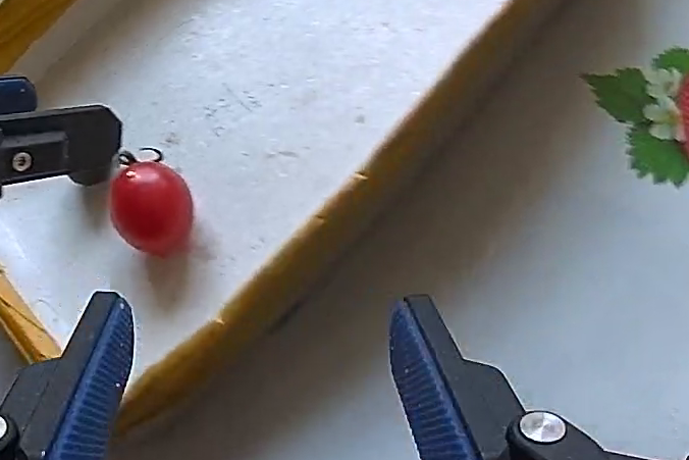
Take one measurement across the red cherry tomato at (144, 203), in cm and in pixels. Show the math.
Real span ≈ 3.0 cm
Opposite edges: (108, 203), (194, 203)
Apparent span = 194 - 108 = 86 px
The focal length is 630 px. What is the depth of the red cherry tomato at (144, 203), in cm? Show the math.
Distance from the camera = focal length × real span / apparent span = 630 × 3.0 / 86 = 22.0 cm
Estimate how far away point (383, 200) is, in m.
0.192
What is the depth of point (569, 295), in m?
0.170
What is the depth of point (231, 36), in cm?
27.0
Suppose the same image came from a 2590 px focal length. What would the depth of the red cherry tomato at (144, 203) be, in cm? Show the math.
Distance from the camera = focal length × real span / apparent span = 2590 × 3.0 / 86 = 90.3 cm
